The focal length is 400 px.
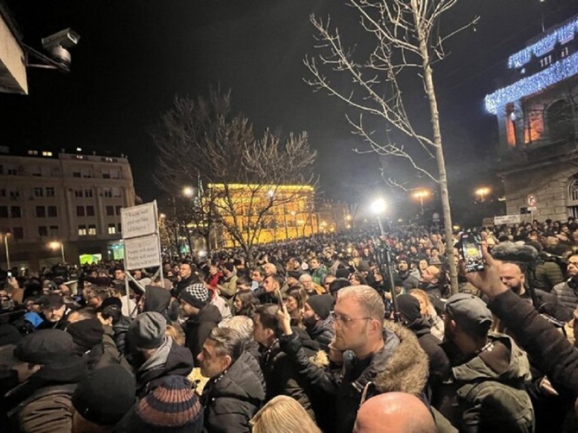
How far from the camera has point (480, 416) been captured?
7.98 feet

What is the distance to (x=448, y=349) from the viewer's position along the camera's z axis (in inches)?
116

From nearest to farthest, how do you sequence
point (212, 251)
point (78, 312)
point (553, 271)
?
point (78, 312)
point (553, 271)
point (212, 251)

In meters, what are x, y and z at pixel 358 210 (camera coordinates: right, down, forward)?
(9.71, -0.81, 55.72)

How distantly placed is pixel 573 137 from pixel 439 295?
30821 millimetres

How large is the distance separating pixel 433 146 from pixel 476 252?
4.37m

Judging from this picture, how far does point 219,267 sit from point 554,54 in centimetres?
3296

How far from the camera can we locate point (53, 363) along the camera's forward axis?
3018 millimetres

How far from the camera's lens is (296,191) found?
687 inches

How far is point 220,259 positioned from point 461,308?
20551 mm

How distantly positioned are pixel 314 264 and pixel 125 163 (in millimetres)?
72376

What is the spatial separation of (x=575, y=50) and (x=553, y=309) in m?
34.7

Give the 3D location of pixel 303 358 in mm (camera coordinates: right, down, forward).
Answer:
(118, 1150, 3242)

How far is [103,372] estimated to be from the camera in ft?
7.97

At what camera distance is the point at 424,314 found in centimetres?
456

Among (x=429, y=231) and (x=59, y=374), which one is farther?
(x=429, y=231)

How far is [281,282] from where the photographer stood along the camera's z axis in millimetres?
9352

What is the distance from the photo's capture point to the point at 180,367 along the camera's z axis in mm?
3416

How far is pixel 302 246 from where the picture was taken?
34.0 meters

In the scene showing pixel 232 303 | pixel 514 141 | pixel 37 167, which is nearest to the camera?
pixel 232 303

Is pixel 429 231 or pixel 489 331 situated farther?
pixel 429 231

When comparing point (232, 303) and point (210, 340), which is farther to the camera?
point (232, 303)

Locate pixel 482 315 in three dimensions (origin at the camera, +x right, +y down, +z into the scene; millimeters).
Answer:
(1289, 659, 2662)
